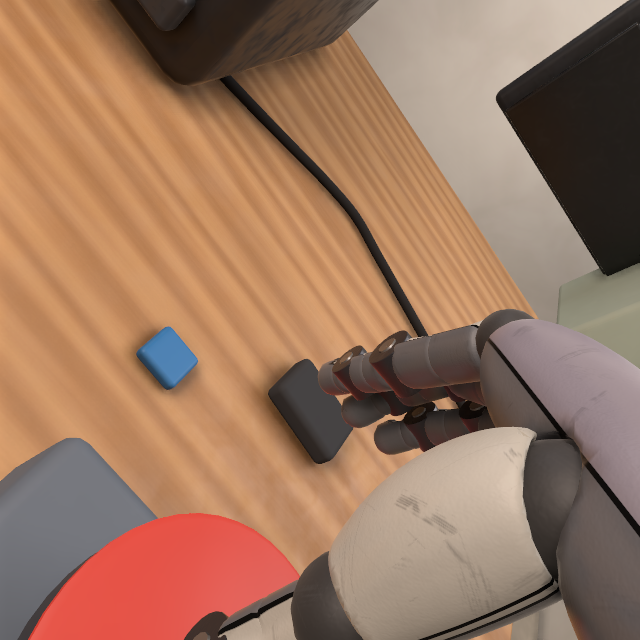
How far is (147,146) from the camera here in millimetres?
624

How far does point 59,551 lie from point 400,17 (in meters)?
2.29

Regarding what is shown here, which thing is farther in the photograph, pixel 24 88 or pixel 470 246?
pixel 470 246

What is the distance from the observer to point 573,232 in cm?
229.4

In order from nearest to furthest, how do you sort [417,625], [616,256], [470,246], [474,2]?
[417,625] → [470,246] → [616,256] → [474,2]

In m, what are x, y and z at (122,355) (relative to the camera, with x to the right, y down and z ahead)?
(-0.172, 0.031, 0.494)

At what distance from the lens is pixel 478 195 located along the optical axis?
7.748 feet

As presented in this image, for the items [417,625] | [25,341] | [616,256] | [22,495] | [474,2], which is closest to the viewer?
[417,625]

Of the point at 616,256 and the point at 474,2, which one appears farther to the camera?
the point at 474,2

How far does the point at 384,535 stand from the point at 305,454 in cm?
54.2

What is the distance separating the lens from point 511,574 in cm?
7.2

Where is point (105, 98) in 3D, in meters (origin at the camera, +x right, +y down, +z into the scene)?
(-0.229, -0.237, 0.606)

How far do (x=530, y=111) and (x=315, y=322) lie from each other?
0.98m

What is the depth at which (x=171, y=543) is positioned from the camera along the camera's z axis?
0.24 metres

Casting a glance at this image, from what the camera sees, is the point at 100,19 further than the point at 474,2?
No

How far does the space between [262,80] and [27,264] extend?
1.771 ft

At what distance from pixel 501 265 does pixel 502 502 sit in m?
1.35

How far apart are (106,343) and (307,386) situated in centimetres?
21.8

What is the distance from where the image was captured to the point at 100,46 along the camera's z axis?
634mm

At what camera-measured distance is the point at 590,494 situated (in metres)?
0.07

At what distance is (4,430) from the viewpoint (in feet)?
1.31

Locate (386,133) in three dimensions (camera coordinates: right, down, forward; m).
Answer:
(0.135, -0.380, 1.155)

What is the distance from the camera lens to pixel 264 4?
60.7 cm
